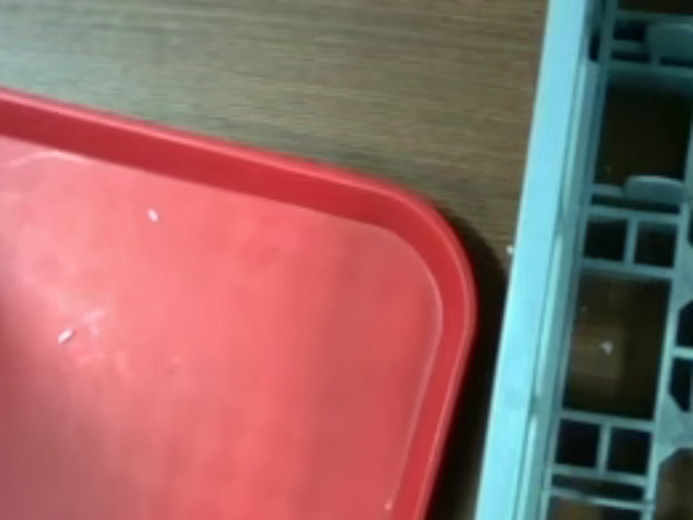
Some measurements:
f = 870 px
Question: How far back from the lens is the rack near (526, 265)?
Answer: 8.4 inches

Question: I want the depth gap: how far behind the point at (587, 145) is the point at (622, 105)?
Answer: 1.9 inches

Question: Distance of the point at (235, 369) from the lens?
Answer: 13.0 inches

